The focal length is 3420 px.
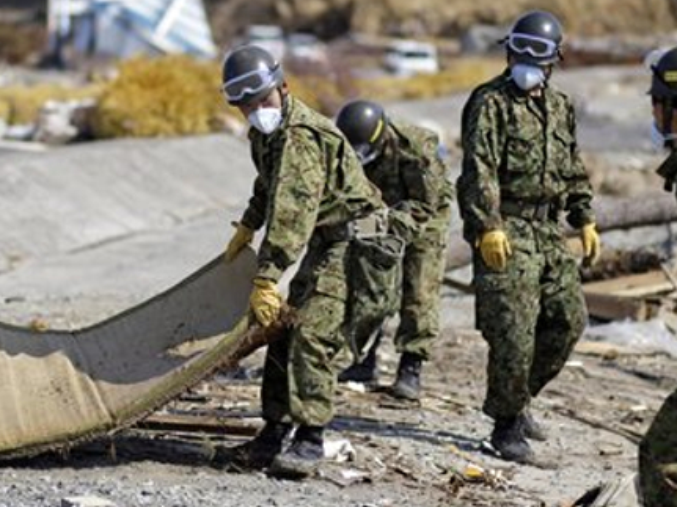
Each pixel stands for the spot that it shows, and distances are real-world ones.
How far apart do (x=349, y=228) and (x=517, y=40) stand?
1.55m

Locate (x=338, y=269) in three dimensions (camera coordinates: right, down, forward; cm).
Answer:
(0, 7, 1435)

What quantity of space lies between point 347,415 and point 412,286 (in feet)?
4.21

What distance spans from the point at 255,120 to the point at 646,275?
37.8ft

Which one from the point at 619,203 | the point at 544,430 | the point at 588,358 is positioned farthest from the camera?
the point at 619,203

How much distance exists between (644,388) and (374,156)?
11.0ft

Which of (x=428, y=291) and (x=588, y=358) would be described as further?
(x=588, y=358)

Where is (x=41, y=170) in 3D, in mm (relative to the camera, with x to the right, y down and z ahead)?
(-2991, -839, 34397)

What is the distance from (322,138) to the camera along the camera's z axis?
14.1 metres

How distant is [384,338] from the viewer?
71.9 ft

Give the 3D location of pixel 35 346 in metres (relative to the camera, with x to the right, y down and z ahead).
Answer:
(-1.32, 0.40, 14.87)

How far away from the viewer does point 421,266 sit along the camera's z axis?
18.3m

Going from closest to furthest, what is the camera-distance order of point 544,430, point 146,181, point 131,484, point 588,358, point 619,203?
point 131,484
point 544,430
point 588,358
point 619,203
point 146,181

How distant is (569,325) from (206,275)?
199 cm

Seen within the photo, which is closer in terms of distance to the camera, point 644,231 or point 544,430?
point 544,430

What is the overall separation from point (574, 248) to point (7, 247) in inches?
231

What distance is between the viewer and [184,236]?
1296 inches

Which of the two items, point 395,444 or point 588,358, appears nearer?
point 395,444

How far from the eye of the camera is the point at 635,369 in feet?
70.2

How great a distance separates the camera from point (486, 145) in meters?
15.5

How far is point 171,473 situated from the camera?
14446 millimetres

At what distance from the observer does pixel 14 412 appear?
1430cm

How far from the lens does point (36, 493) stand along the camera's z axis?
13.4m
